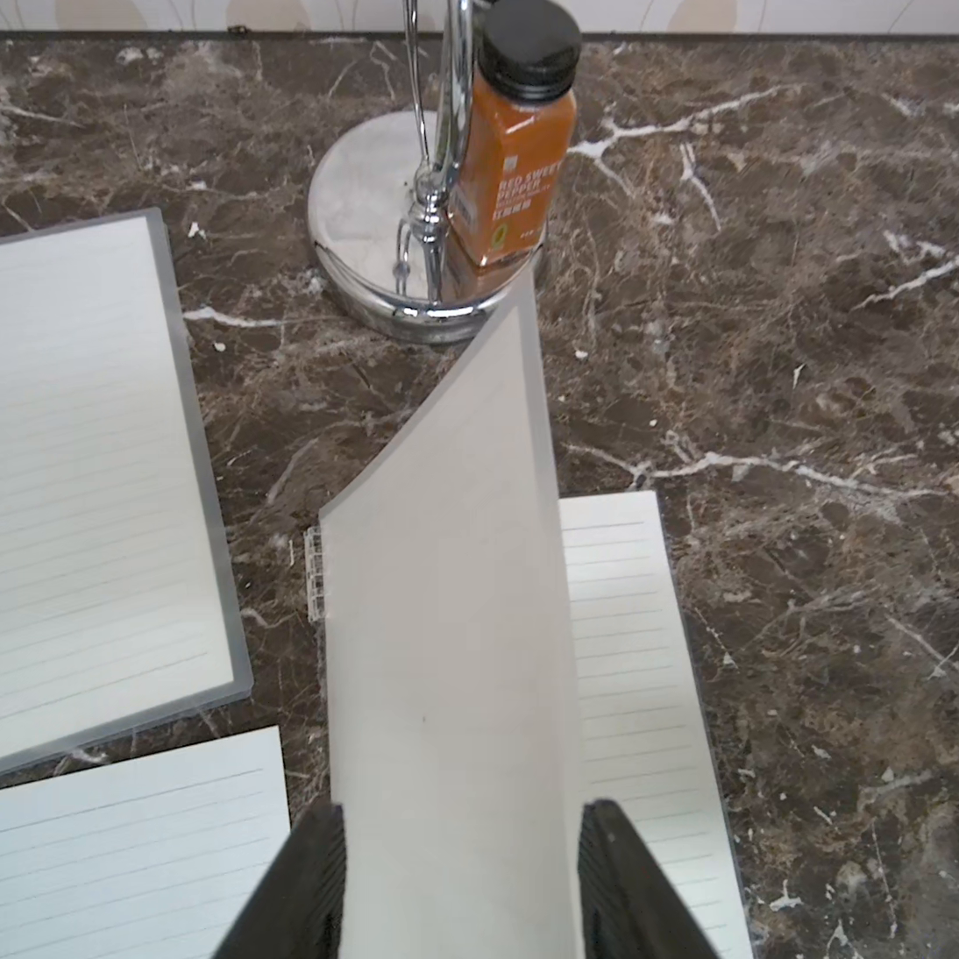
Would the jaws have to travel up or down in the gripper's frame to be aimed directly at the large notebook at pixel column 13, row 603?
down
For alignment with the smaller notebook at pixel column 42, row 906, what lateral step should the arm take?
left by 0.172 meters
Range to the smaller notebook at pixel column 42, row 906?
~0.242 meters
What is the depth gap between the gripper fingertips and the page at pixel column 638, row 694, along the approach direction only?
~0.158 meters
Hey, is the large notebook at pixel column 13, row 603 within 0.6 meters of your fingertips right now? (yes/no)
yes
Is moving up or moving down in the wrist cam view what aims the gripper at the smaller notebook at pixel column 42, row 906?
down
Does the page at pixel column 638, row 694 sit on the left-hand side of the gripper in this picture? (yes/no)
no
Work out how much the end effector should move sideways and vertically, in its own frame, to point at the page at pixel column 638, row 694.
right by 0.089 meters, then down by 0.123 meters
